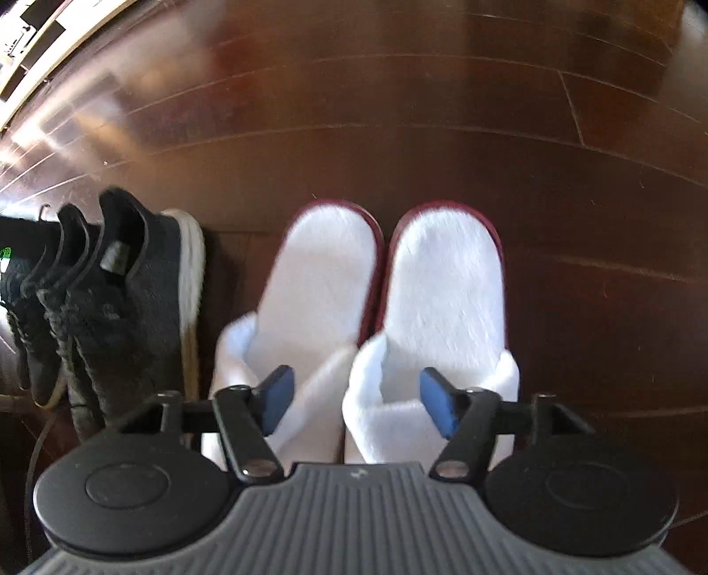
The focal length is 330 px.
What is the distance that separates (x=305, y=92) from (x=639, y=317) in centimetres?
56.1

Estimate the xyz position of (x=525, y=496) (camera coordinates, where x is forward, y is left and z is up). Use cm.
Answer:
(4.7, -3.1, -3.7)

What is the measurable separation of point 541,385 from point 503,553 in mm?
309

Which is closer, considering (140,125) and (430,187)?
(430,187)

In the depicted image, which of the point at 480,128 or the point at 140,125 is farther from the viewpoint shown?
the point at 140,125

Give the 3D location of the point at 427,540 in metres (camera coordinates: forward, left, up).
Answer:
(0.041, -0.011, -0.039)

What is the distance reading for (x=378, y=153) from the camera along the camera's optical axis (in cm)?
38.5

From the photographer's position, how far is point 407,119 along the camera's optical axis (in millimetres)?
388

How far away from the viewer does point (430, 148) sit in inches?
14.63

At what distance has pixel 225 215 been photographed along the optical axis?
1.364 ft

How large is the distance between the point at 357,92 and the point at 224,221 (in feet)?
0.887

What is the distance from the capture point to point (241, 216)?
1.340 feet

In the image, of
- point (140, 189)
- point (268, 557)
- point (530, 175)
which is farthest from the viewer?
point (140, 189)

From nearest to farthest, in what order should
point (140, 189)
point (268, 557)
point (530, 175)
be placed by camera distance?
point (268, 557) < point (530, 175) < point (140, 189)

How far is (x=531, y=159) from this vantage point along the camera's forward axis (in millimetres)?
341

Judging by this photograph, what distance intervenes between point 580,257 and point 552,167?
119 mm

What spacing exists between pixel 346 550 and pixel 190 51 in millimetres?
971

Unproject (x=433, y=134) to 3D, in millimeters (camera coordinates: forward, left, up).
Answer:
(375, -95, 213)

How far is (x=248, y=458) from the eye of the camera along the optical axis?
0.062 metres

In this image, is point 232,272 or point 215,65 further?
point 215,65

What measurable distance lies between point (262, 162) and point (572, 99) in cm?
47.4

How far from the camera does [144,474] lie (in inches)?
1.92

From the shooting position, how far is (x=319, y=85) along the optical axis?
0.436 meters
